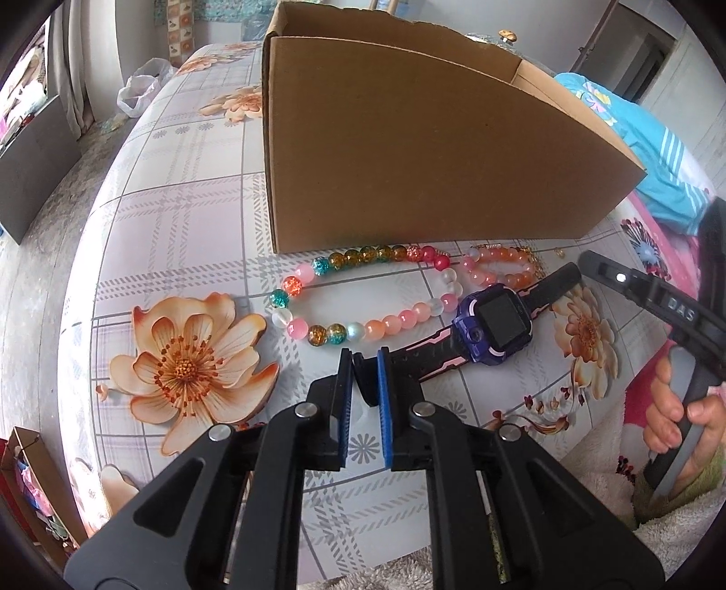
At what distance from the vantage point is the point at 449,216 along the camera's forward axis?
16.2cm

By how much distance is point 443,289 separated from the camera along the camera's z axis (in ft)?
0.538

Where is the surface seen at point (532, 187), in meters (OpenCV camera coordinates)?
(0.109, -0.066, 0.149)

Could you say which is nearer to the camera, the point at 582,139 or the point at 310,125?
the point at 310,125

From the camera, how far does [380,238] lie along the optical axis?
0.166 metres

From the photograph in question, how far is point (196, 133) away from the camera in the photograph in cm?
19.0

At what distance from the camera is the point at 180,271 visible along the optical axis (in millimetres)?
132

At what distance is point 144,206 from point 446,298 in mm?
211

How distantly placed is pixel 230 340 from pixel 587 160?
24.2cm

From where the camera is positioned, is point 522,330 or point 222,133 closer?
point 522,330

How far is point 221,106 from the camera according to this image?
0.218 m

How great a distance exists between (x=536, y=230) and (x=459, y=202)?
0.105 metres

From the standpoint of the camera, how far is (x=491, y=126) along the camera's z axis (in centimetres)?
9.9

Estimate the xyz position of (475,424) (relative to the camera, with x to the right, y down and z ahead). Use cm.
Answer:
(5.9, 7.3, 12.8)

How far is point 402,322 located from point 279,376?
0.222 ft

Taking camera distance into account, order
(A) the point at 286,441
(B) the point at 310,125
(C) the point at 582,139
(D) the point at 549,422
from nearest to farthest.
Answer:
(A) the point at 286,441 < (B) the point at 310,125 < (C) the point at 582,139 < (D) the point at 549,422

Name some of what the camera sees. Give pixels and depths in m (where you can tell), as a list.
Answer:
- big open cardboard box (409, 145): 0.105 m
- bed (191, 254): 0.138 m
- smaller peach bead bracelet (499, 270)
- long multicolour bead necklace (363, 295)

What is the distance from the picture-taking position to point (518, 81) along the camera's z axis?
245mm
